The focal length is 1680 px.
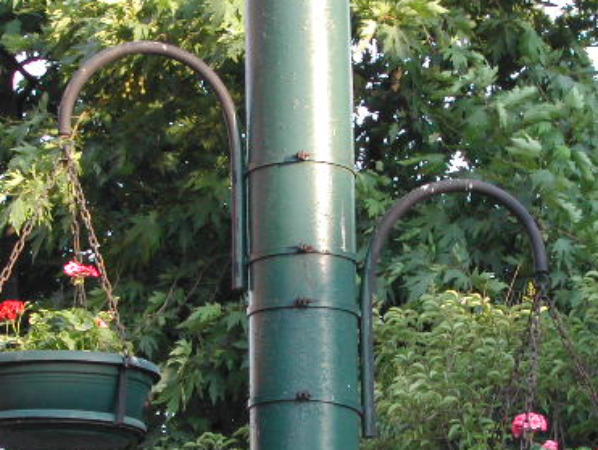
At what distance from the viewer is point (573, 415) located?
8.71 metres

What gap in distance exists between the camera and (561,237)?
10.1m

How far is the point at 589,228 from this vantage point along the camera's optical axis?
32.6ft

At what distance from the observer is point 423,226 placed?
10.6 metres

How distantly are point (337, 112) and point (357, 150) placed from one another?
28.2 feet

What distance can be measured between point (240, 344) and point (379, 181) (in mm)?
1385

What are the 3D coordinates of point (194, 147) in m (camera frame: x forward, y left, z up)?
(11.73, 0.73, 0.54)

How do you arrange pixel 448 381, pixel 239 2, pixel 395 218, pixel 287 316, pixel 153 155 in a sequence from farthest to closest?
pixel 153 155
pixel 239 2
pixel 448 381
pixel 395 218
pixel 287 316

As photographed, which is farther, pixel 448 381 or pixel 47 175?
pixel 47 175

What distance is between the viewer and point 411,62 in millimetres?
11029

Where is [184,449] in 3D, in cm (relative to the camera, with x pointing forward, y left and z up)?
(995, 68, -133)

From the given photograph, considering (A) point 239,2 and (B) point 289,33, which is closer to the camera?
(B) point 289,33

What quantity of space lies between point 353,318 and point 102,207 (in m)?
8.97

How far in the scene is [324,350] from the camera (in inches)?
118

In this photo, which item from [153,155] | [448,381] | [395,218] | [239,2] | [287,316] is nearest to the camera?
[287,316]

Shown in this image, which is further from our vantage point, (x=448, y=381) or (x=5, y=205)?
(x=5, y=205)

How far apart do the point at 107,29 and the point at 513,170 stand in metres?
2.64

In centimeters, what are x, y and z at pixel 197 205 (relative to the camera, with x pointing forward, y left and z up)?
(1095, 66, 13)

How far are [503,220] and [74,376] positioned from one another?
719 cm

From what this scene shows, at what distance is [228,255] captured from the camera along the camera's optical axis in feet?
36.8

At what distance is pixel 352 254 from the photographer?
3.11 meters

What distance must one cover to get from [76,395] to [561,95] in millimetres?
8235

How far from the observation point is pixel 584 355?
8285 millimetres
